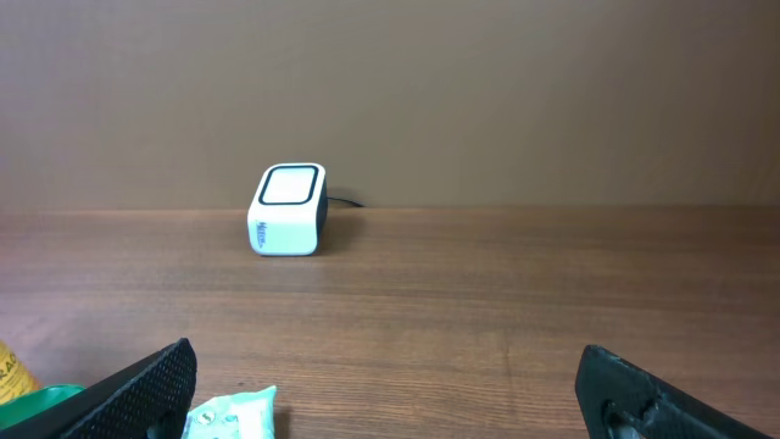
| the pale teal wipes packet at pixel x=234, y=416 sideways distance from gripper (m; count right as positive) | -0.105 |
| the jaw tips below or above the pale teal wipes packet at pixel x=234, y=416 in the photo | above |
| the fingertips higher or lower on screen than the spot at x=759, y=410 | higher |
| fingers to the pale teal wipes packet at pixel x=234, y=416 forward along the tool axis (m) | 0.117 |
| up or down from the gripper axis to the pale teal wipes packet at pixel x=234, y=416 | down |
